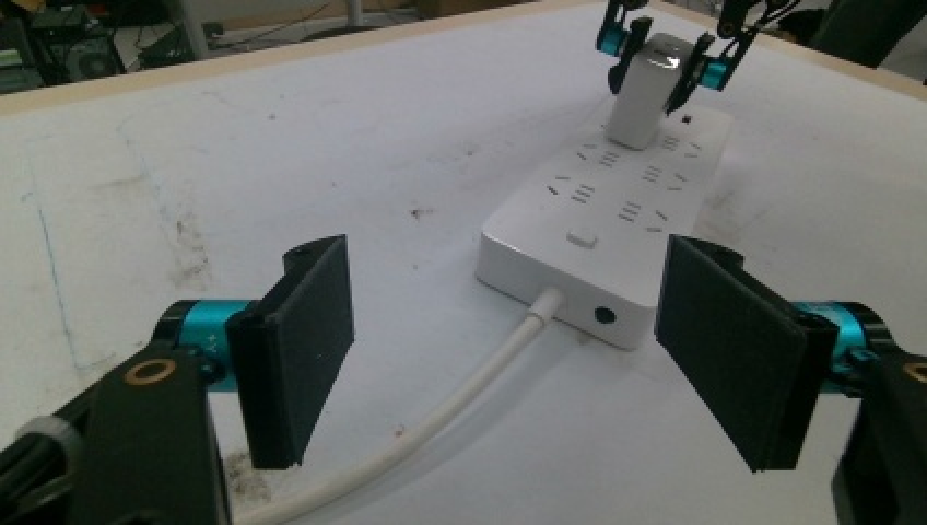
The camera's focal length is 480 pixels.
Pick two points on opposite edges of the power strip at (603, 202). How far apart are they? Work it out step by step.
Actual span ≈ 7.9 cm
Opposite edges: (534, 173), (677, 233)
Span in pixels = √((677 - 534)² + (233 - 173)²) = 155 px
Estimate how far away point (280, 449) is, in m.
0.076
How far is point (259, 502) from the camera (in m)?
0.159
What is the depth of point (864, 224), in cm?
29.5
